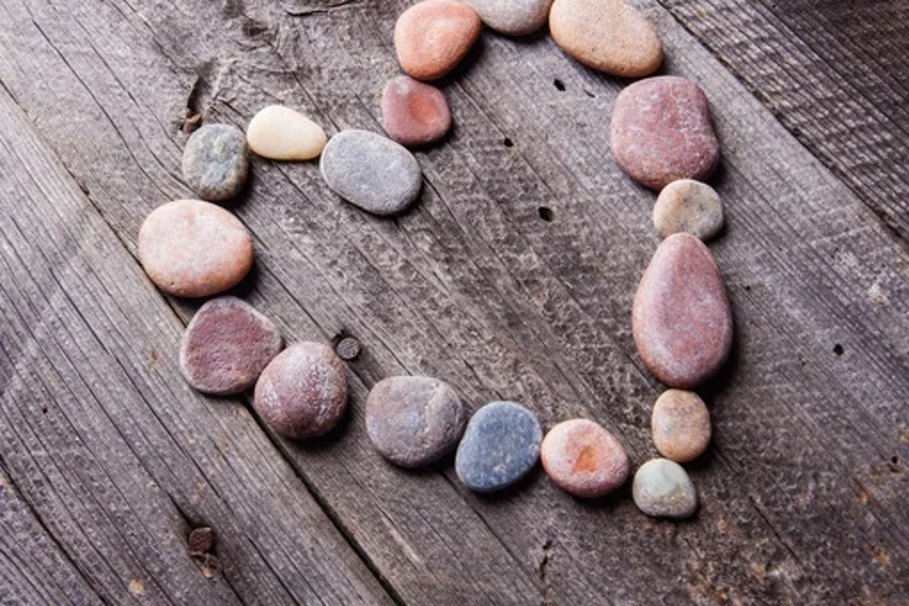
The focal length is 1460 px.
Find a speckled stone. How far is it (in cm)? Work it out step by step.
Pixel: (683, 314)
Edges: (679, 234), (685, 387)
Size in the image = sqrt((685 - 679)^2 + (387 - 234)^2) = 153 px
Physical size: about 5.6 cm
Distance from the camera = focal length * physical size / size in the image = 1460 * 5.6 / 153 = 53.4 cm
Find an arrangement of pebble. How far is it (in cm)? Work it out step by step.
Pixel: (396, 182)
Edges: (145, 268), (717, 230)
Size in the image = sqrt((717 - 145)^2 + (268 - 230)^2) = 573 px
Physical size: about 21.1 cm
Distance from the camera = focal length * physical size / size in the image = 1460 * 21.1 / 573 = 53.8 cm
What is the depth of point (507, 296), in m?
0.550
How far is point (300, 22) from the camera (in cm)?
57.1
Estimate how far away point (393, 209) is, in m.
0.550
